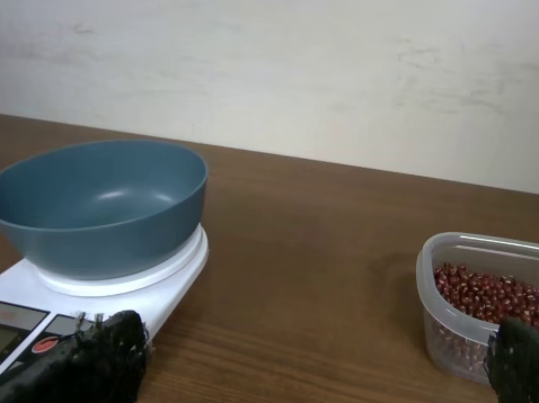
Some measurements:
Report fingertip-to-bowl @ (94,205) range. In mm, please. Digits only. 361
How far is it, along the gripper's heading, from the fingertips to the white scale @ (24,309)? In mm, please. Digits only. 147
I need to line up with the white scale @ (24,309). How far sideways? In mm, please. Digits only. Use signs: + is right. -233
